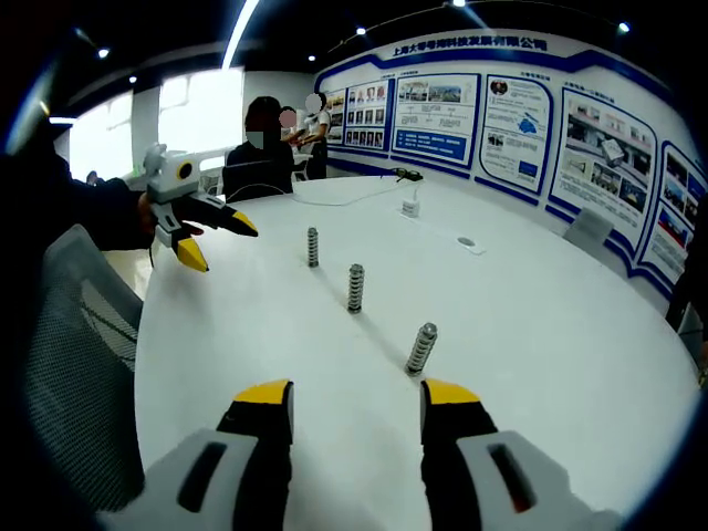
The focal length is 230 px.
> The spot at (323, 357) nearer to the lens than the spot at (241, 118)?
yes
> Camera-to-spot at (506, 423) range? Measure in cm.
14.4
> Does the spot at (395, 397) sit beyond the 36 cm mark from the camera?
no
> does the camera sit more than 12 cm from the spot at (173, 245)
yes
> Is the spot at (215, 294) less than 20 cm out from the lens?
no
